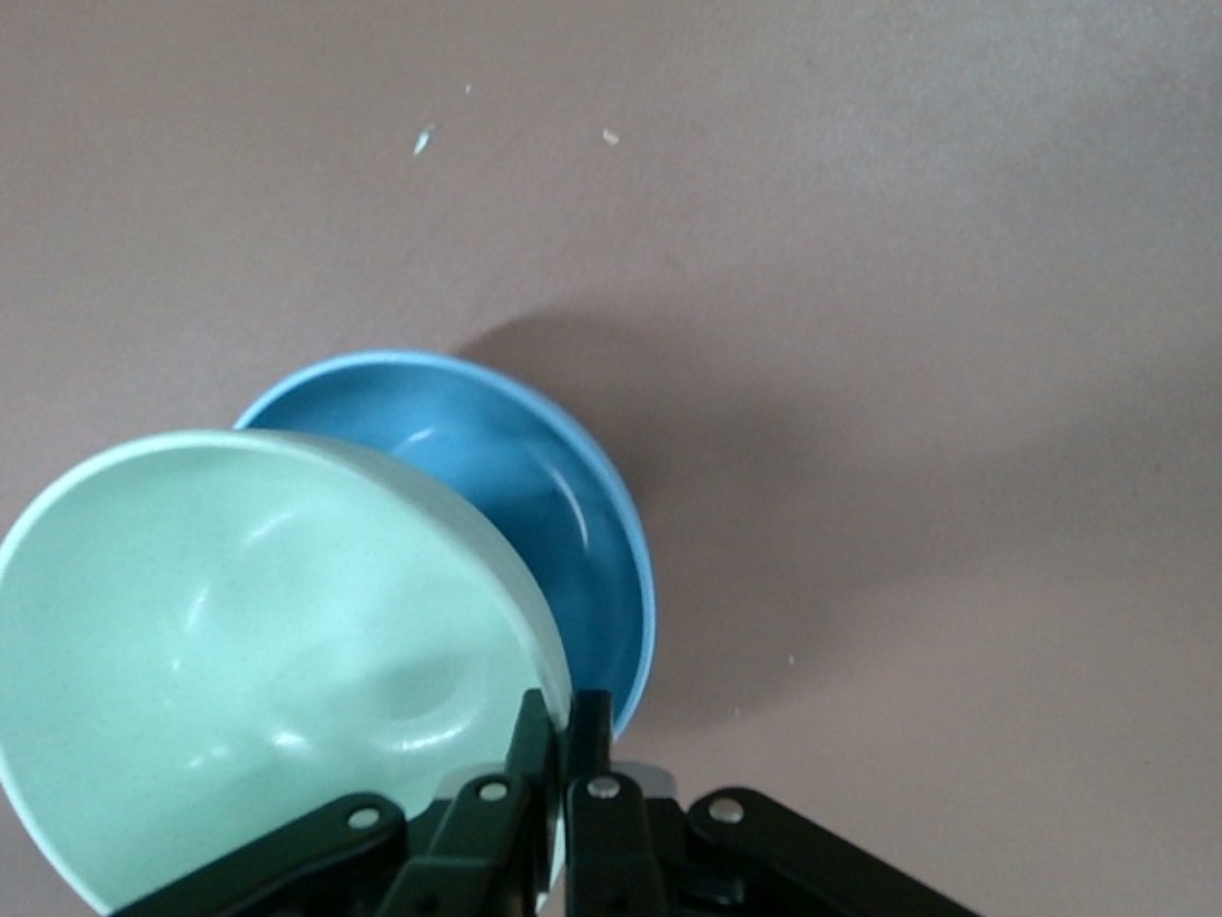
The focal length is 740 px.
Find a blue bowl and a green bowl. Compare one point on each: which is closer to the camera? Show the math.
Blue bowl: at (556, 518), depth ~ 21.3 cm
Green bowl: at (270, 640), depth ~ 18.4 cm
Comparison: 18.4 < 21.3
Answer: green bowl
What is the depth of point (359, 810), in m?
0.110
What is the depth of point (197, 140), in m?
0.227
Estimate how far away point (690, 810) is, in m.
0.112
